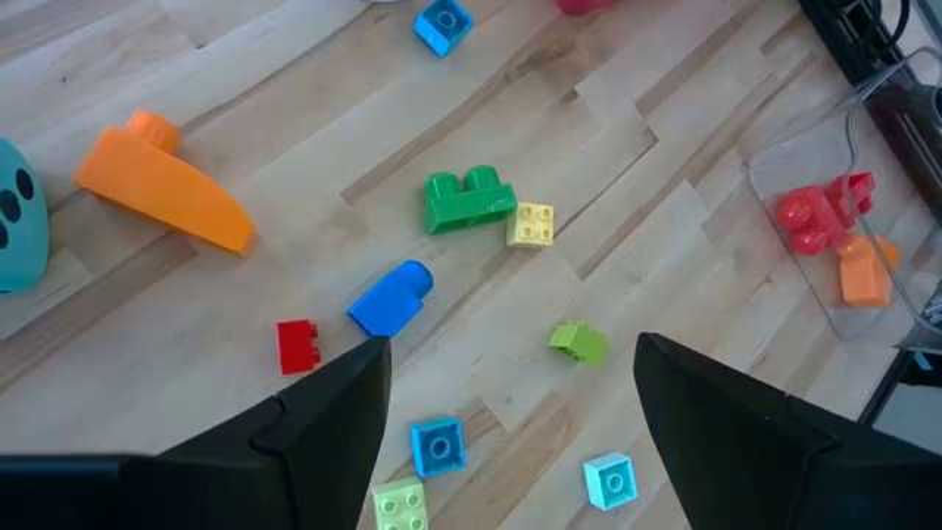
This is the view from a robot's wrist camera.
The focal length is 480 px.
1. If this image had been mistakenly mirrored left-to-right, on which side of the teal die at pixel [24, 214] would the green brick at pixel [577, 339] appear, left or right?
Left
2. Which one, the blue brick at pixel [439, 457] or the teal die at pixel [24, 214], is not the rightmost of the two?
The teal die
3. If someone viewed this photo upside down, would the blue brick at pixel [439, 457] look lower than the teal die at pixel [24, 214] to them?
No
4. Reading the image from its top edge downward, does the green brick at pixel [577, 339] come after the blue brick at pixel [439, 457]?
No
